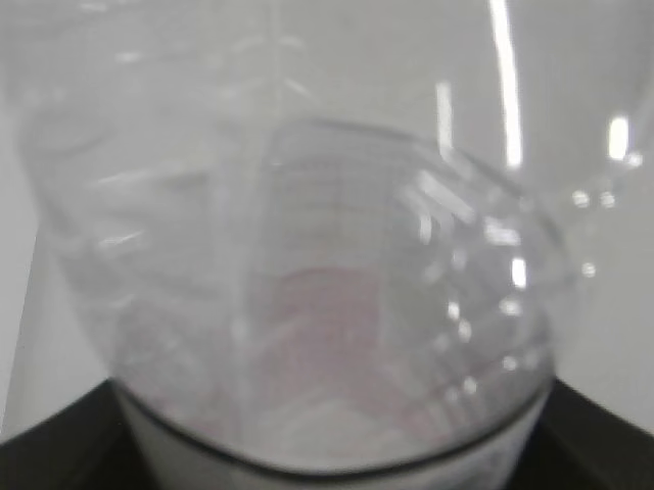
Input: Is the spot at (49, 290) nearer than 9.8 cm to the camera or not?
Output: Nope.
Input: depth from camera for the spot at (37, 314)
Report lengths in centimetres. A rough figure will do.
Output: 23 cm.
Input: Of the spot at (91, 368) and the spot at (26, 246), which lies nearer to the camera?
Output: The spot at (26, 246).
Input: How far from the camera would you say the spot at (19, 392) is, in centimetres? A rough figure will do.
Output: 23 cm.
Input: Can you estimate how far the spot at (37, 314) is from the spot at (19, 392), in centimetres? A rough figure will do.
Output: 3 cm.
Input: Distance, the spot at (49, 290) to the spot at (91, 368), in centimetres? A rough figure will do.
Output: 6 cm.
